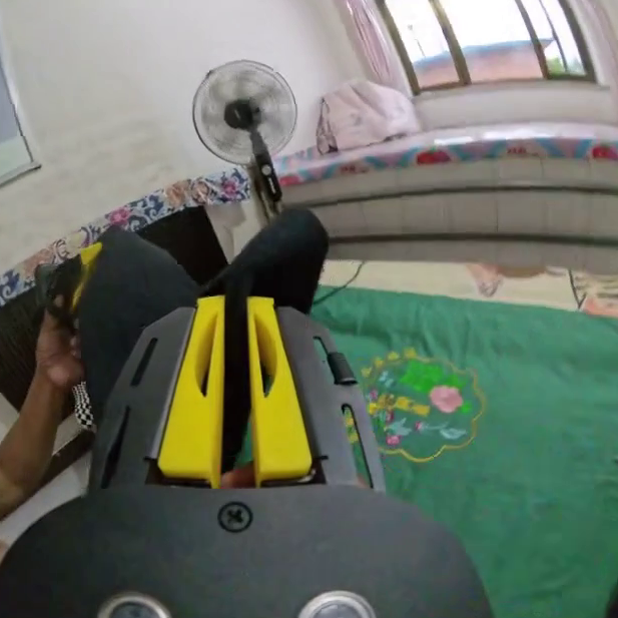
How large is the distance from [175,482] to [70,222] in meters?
1.412

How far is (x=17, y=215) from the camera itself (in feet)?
2.368

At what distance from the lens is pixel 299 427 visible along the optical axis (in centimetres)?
6.9

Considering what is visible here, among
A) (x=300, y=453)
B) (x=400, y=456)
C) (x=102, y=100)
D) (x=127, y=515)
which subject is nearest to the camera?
(x=127, y=515)

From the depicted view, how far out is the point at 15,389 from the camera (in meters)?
0.711

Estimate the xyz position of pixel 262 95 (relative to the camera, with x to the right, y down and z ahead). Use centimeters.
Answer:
(-15.0, -90.8, 99.2)

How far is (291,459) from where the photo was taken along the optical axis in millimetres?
62

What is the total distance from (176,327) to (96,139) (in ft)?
4.972

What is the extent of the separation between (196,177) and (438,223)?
130.3 centimetres

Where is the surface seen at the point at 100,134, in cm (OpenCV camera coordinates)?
(-96.3, -86.6, 95.1)

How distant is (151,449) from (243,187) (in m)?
1.723

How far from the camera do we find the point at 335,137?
213.9 cm

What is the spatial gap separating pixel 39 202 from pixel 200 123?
829 mm

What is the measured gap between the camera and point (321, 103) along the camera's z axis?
223.5 cm

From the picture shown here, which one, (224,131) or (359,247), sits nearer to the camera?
(224,131)

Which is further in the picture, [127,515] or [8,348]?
[8,348]

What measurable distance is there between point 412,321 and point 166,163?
4.565 feet

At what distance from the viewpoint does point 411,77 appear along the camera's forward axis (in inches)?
98.89

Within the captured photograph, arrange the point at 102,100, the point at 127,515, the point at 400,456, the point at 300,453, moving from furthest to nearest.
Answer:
the point at 102,100 → the point at 400,456 → the point at 300,453 → the point at 127,515

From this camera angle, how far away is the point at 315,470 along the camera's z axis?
0.208 feet

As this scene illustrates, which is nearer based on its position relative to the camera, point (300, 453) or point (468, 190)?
point (300, 453)

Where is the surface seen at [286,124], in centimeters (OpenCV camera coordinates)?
(-6.1, -78.8, 106.4)

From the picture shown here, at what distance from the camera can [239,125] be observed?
3.478 ft
